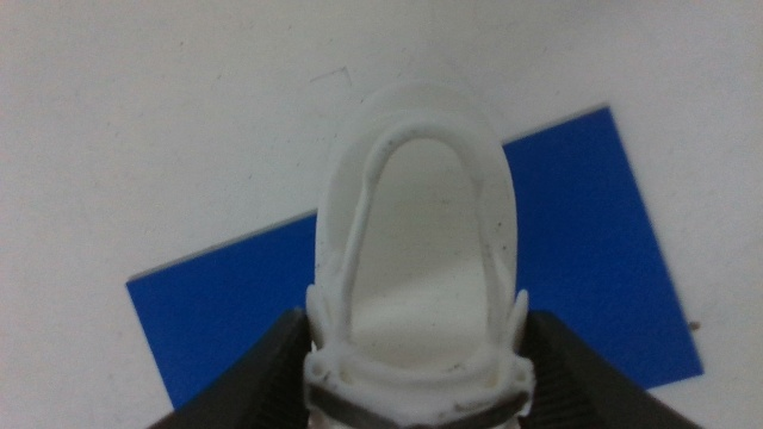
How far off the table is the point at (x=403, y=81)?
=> About 0.0 centimeters.
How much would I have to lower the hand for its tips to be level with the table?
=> About 7.9 centimeters.
